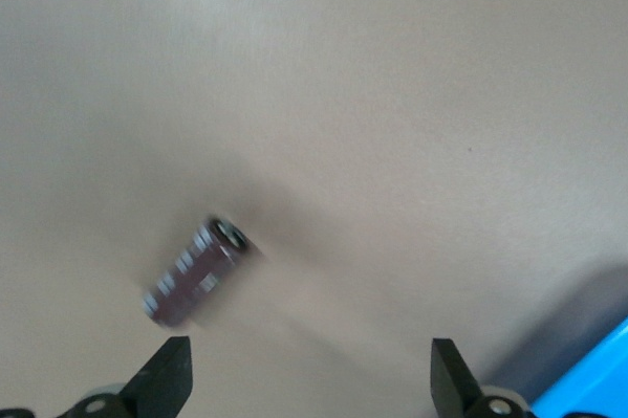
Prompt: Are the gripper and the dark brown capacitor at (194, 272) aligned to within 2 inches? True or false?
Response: False

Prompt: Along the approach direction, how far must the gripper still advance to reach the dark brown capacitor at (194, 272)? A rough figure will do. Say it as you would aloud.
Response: Two inches

